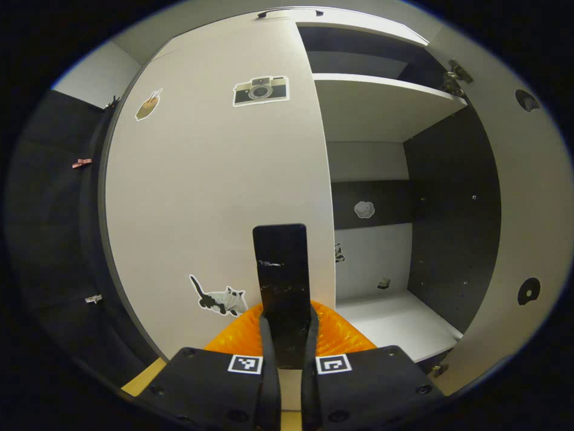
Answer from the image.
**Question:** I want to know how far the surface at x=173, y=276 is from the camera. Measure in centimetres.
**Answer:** 15.5cm

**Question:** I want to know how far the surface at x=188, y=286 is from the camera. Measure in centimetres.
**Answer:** 15.4cm

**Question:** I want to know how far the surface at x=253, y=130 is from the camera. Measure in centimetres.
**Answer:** 14.1cm

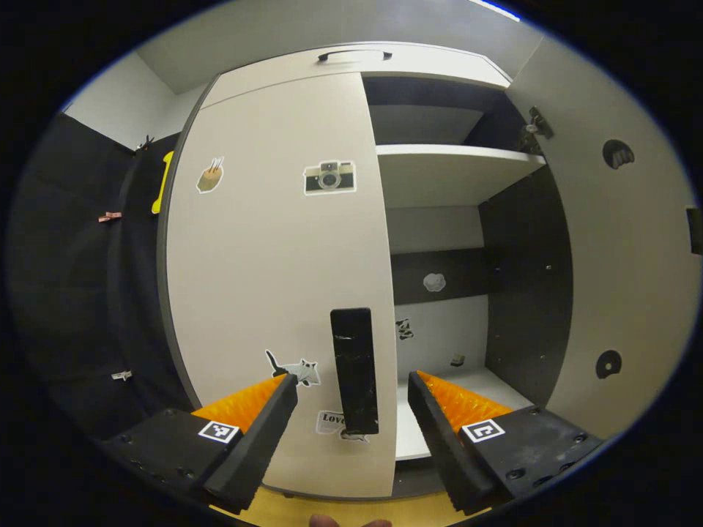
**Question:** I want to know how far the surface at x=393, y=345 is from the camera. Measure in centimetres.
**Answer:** 19.6cm

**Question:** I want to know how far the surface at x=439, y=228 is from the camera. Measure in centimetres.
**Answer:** 49.8cm

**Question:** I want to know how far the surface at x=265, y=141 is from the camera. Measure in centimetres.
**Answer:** 22.2cm

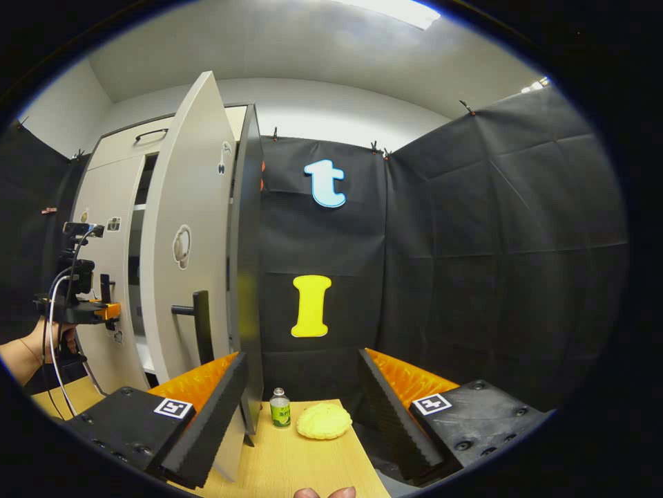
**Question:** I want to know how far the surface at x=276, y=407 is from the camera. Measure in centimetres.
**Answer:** 47.9cm

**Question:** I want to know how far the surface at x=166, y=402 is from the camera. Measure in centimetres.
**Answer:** 5.0cm

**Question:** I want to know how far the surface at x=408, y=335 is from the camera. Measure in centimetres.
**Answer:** 78.0cm

